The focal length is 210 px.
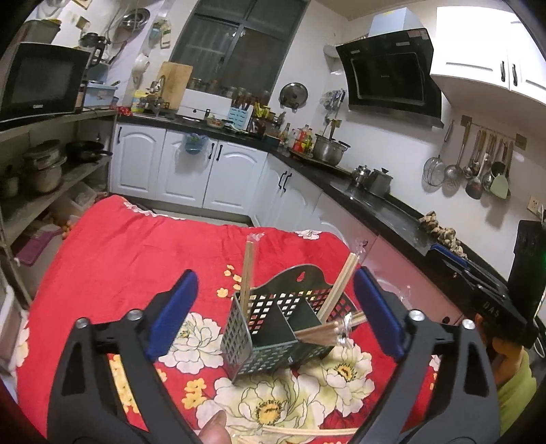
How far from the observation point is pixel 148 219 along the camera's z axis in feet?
1.56

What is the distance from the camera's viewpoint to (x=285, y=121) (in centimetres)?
205.6

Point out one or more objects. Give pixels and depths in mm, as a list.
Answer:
- grey perforated metal utensil caddy [273, 328]: 258 mm
- red flowered cloth [119, 260]: 322 mm

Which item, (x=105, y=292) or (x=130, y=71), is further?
(x=130, y=71)

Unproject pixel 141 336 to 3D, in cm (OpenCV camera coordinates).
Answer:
(-5.1, 4.6, 6.0)

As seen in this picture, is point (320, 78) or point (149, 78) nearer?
point (149, 78)

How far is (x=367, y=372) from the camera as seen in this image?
0.28 meters

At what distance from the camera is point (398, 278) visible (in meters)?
0.53

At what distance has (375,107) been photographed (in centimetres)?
123.4

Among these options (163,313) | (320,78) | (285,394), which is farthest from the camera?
(320,78)

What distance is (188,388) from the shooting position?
0.610ft

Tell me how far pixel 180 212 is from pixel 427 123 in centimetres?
191.5

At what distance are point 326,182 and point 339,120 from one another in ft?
3.93

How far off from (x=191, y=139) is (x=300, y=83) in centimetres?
131.4

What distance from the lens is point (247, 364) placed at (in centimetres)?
20.8

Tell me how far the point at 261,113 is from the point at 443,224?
1802 mm

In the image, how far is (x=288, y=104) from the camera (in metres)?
1.98

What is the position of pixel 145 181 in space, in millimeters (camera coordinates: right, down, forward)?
(-1006, -283, 1423)
